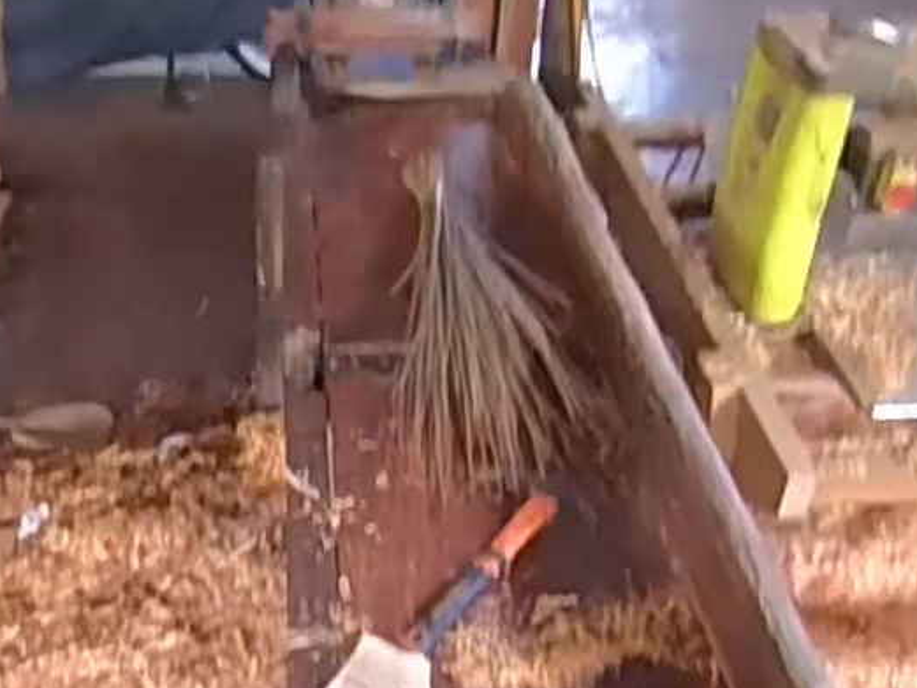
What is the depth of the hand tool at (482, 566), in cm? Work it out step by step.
Opposite edges: (554, 497), (413, 648)
Real size across the line of sight ≈ 21.1 cm
Size in pixels = sqrt((554 - 413)^2 + (648 - 497)^2) = 207 px
Focal length ≈ 1110 px
Depth = focal length * real size / size in pixels = 1110 * 21.1 / 207 = 113.1 cm
